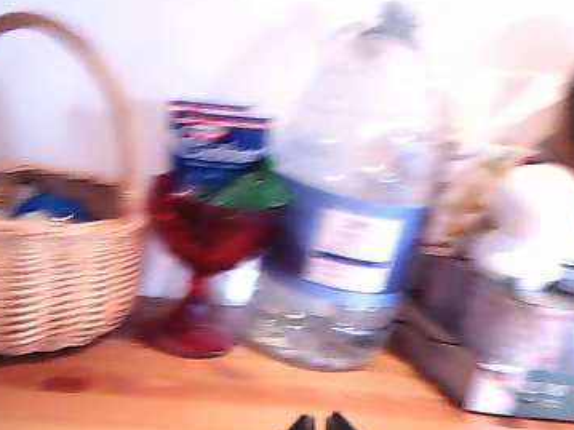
1. Estimate the distance that separates the point at (109,79) and the point at (159,320). Use cm.
about 23.5 cm
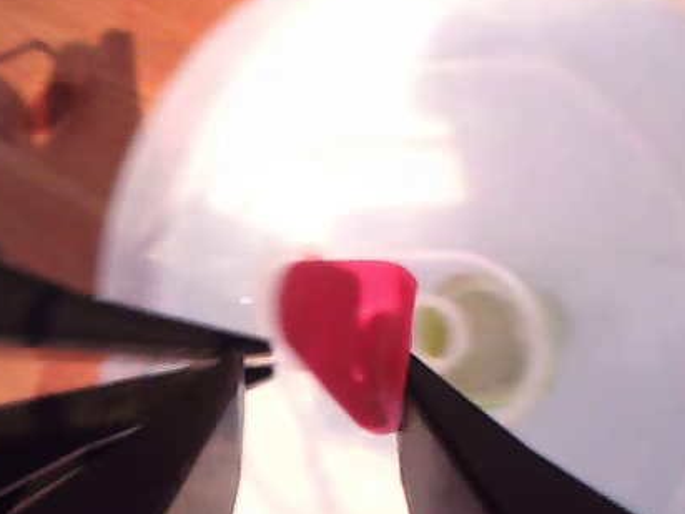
2. Estimate the distance that separates the point at (270,42) and the point at (203,466). Use cm.
about 15.5 cm
